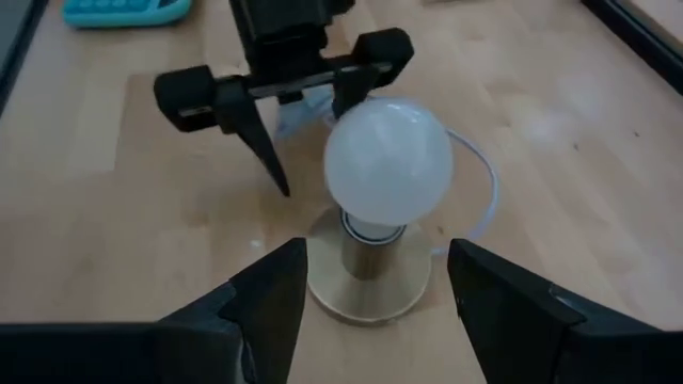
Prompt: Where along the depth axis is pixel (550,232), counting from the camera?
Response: 29 centimeters

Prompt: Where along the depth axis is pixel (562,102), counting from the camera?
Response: 38 centimeters

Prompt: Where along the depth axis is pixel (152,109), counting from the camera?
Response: 36 centimeters

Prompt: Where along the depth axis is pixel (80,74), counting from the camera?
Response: 38 centimeters

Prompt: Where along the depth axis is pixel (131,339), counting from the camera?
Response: 4 centimeters

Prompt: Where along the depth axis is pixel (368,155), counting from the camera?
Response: 16 centimeters

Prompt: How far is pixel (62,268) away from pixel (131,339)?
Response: 30 centimeters

